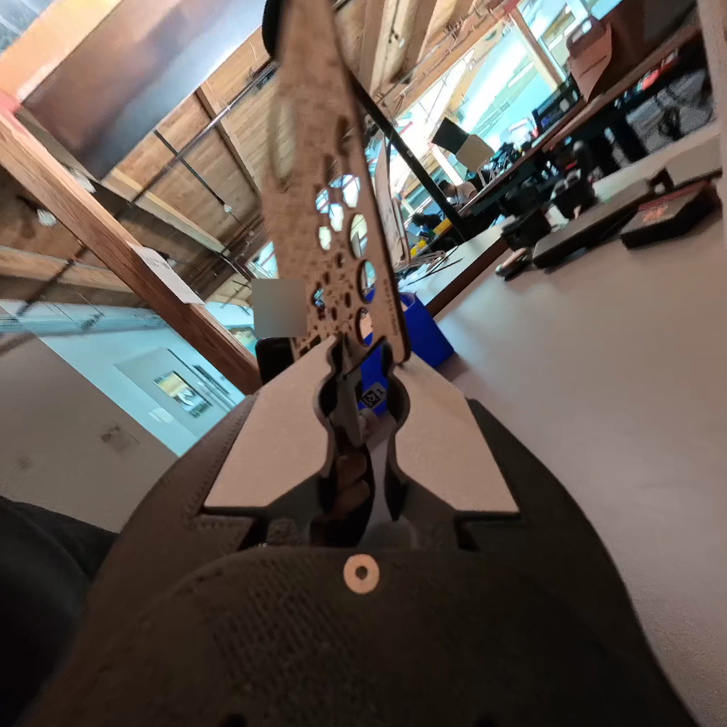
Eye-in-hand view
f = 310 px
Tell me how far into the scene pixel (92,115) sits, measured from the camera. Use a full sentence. Relative to the camera, pixel (92,115) sits at a depth of 1.77 m.
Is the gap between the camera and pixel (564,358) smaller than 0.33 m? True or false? True
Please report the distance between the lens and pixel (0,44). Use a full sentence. From the viewpoint of this photo, pixel (0,44) is 1.29 m away.
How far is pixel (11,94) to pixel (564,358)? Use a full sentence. The straight-line distance between pixel (11,94) and pixel (564,358) is 2.97 m.
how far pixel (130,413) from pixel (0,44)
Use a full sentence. The distance separating pixel (130,413) and pixel (0,44) is roughly 3.29 m.
